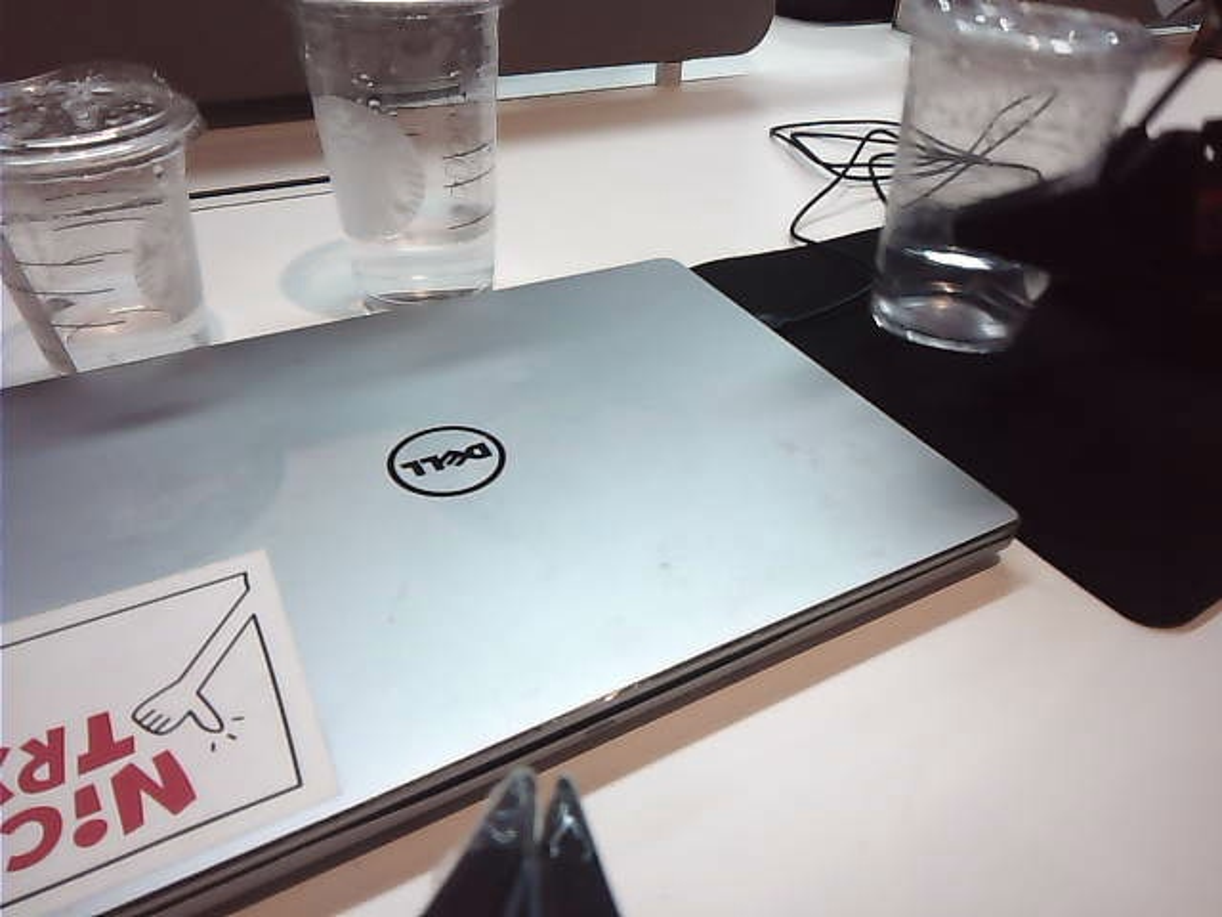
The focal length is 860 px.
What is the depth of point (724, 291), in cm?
45.5
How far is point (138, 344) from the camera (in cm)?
34.0
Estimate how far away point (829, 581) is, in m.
0.266
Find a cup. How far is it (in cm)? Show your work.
Pixel: (401, 71)
Opposite edges: (325, 152), (493, 152)
Apparent size = 493 - 325 = 168 px
True size: about 7.0 cm
Depth = focal length * true size / apparent size = 860 * 7.0 / 168 = 35.8 cm
